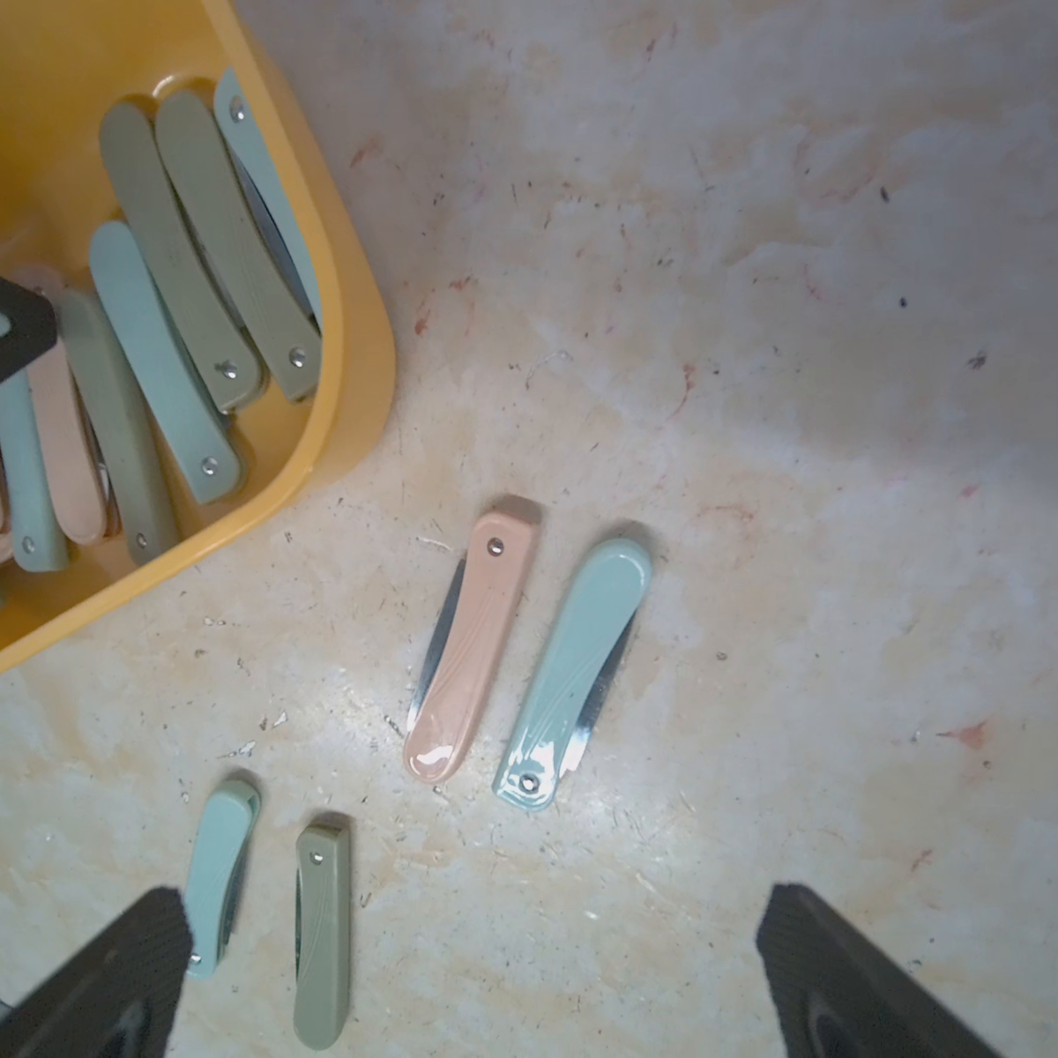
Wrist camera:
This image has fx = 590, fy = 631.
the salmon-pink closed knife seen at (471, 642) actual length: 3.9 inches
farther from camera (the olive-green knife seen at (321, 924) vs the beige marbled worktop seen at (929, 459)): The olive-green knife
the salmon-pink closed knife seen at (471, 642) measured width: 1.0 inches
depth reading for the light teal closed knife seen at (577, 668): 7.8 inches
